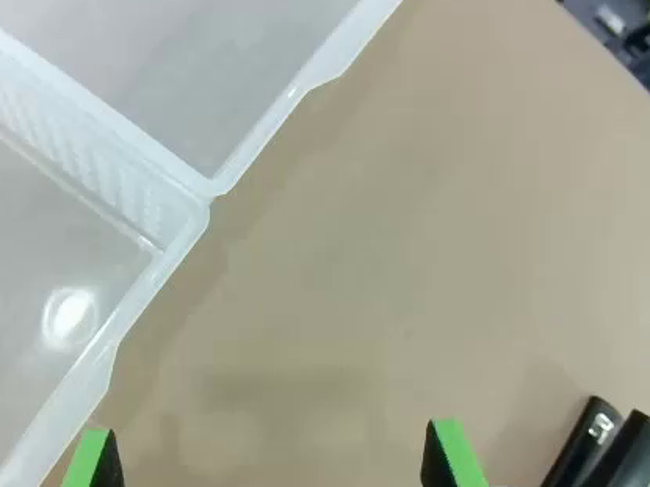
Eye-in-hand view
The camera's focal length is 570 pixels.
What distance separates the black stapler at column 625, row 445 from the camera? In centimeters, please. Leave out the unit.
24.6
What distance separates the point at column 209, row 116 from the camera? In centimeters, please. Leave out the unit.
27.0
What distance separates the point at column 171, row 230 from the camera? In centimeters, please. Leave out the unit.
21.9
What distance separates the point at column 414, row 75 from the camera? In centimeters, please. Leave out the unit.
30.8
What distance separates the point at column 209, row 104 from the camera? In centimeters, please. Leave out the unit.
27.1
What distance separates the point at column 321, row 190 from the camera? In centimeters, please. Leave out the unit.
28.0
